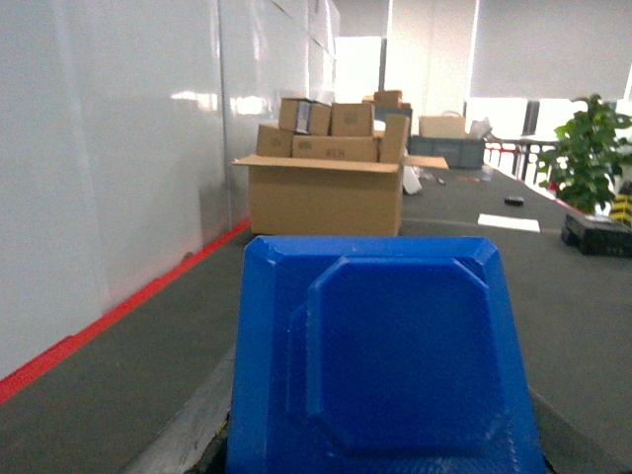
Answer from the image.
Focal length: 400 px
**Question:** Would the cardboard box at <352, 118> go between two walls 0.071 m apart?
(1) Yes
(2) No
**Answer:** 2

